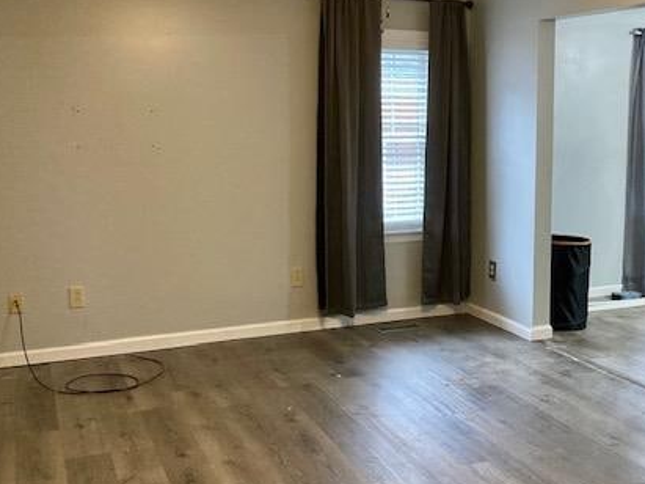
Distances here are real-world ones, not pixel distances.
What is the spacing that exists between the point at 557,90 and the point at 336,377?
2.94 metres

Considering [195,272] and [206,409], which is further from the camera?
[195,272]

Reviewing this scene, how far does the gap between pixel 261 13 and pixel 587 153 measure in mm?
2789

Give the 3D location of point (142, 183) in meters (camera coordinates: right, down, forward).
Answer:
(-1.02, -0.34, 4.65)

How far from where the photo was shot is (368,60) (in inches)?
195

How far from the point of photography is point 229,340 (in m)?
4.96

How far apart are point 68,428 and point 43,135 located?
5.37 ft

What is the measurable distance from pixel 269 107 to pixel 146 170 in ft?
2.66

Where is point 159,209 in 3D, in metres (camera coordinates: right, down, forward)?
(-0.94, -0.19, 4.71)

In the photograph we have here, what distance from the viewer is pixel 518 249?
495 cm

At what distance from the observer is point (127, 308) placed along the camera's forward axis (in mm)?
4732

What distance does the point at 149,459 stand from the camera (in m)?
3.30

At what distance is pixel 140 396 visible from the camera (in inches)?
159

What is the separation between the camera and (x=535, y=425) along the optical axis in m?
3.54

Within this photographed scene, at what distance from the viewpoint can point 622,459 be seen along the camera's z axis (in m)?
3.16

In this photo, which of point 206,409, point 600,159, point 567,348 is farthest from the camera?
point 600,159

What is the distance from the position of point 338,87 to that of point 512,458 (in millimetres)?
2552

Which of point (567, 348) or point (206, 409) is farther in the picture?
point (567, 348)

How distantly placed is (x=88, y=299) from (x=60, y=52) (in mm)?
1361

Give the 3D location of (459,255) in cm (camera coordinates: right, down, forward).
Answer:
(92, 9, 537)

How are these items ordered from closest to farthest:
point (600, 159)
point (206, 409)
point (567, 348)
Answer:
point (206, 409) → point (567, 348) → point (600, 159)

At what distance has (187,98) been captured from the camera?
4.68 metres
